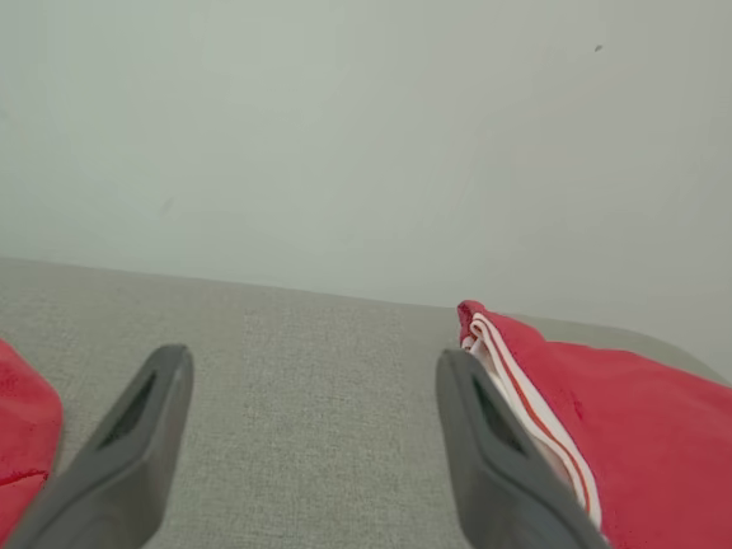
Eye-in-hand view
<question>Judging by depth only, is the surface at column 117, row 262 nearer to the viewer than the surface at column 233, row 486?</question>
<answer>No.</answer>
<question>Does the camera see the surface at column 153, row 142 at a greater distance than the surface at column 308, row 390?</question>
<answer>Yes.</answer>
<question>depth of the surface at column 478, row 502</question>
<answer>About 8.5 cm.</answer>
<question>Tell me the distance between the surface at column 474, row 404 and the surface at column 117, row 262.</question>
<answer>Around 59.4 cm.</answer>
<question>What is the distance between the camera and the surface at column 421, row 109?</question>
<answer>About 59.6 cm.</answer>
